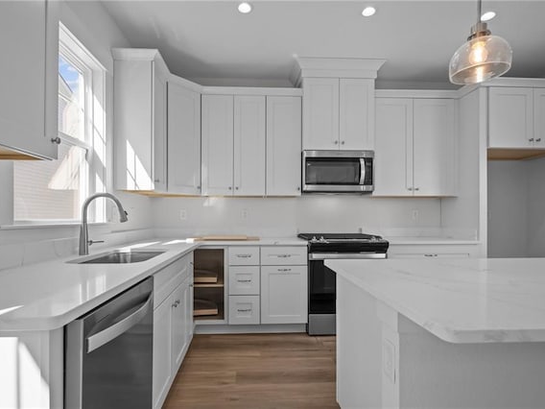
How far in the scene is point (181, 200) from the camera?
3618 millimetres

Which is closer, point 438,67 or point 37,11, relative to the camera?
point 37,11

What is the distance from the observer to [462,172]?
3469mm

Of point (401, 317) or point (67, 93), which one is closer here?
point (401, 317)

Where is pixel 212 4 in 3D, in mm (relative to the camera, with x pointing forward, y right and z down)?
(2408, -451, -1499)

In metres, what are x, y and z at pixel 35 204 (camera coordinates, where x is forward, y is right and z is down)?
(1.79, -1.35, 0.00)

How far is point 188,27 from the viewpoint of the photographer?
2708 mm

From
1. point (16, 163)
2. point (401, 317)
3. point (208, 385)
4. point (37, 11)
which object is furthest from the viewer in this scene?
point (208, 385)

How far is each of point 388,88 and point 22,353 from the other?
414cm

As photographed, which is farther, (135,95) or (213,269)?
(213,269)

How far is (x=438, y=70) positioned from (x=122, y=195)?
3.55 metres

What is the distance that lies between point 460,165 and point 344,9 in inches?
81.5

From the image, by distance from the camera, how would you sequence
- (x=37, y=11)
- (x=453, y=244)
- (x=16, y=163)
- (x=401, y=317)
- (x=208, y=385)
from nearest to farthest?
(x=401, y=317)
(x=37, y=11)
(x=16, y=163)
(x=208, y=385)
(x=453, y=244)

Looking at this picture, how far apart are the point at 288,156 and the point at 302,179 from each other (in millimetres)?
279

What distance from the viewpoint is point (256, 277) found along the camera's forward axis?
3077 millimetres

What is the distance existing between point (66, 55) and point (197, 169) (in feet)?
4.83

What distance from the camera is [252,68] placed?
3.48 metres

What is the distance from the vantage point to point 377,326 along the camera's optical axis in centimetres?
133

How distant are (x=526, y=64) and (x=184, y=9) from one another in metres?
3.50

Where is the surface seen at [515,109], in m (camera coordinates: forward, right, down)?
(3.27, 2.39, -0.93)

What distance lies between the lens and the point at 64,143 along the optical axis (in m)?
2.09

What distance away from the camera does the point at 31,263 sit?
1578 millimetres

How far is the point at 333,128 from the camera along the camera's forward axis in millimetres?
3361
